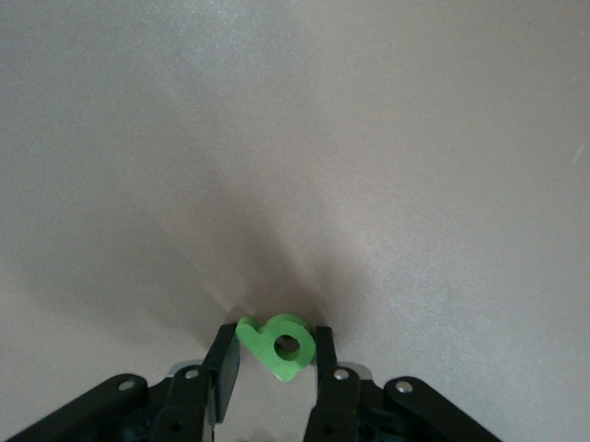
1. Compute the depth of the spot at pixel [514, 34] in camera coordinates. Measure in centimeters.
Its depth is about 14.0 cm.
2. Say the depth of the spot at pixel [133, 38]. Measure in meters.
The depth is 0.138 m.
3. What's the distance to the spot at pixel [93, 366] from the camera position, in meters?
It's roughly 0.156 m from the lens.
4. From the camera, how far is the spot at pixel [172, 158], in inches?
Estimated at 5.7 in.
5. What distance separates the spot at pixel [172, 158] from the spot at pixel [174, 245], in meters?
The distance is about 0.036 m.
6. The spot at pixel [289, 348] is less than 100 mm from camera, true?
Nope.
